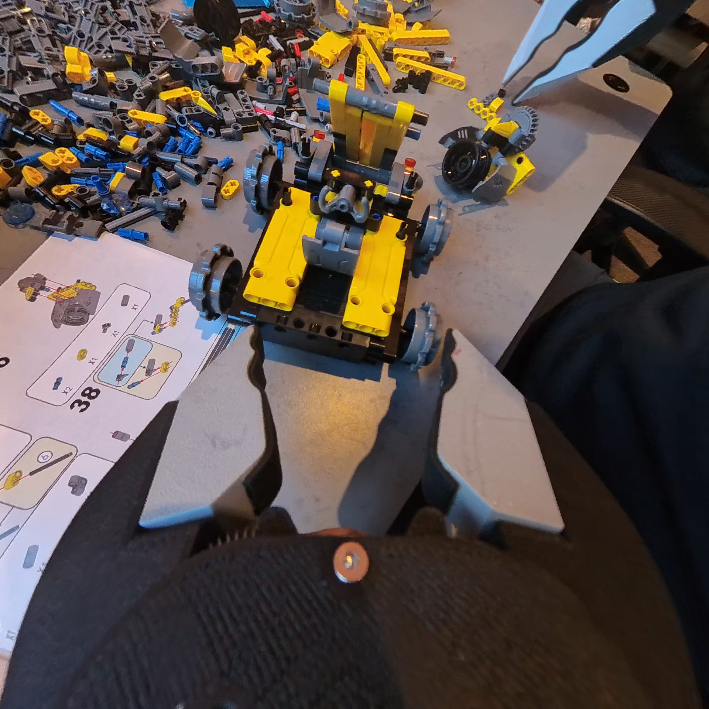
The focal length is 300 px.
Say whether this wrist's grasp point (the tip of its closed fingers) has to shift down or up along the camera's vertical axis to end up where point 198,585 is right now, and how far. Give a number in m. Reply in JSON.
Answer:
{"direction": "down", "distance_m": 0.052}

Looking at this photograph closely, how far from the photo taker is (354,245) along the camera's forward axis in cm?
14.2

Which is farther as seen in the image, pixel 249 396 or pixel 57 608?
pixel 249 396

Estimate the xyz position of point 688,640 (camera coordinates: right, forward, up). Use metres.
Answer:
(0.148, 0.132, -0.126)

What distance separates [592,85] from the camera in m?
0.348

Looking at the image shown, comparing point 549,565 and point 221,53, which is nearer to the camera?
point 549,565

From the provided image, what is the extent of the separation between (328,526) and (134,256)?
0.186 metres

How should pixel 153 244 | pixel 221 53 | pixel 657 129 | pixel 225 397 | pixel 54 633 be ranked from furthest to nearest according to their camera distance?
1. pixel 657 129
2. pixel 221 53
3. pixel 153 244
4. pixel 225 397
5. pixel 54 633

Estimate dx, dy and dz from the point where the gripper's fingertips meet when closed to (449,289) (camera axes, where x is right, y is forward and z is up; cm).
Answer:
(6.7, 5.6, 3.1)

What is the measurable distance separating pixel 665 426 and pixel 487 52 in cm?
41.7

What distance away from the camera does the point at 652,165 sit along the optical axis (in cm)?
71.3

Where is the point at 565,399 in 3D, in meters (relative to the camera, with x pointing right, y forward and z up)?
(0.153, 0.215, -0.033)

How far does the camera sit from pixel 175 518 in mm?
60

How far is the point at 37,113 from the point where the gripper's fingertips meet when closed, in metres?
0.260

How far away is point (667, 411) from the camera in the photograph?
162 mm

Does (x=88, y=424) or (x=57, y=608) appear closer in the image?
(x=57, y=608)

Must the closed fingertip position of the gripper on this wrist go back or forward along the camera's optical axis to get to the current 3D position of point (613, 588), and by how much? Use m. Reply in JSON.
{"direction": "back", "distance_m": 0.102}

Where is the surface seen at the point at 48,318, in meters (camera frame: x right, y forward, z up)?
(-0.159, 0.155, 0.019)

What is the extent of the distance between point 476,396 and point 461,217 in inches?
7.70

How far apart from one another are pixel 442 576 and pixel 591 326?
0.256m

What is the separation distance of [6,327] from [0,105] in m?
0.170

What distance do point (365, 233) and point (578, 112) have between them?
345 mm

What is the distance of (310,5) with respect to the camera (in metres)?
0.285

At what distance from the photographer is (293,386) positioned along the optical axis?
0.166m

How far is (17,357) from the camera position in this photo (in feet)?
0.474

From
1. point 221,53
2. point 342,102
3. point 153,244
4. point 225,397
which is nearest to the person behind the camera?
point 225,397

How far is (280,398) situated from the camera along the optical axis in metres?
0.162
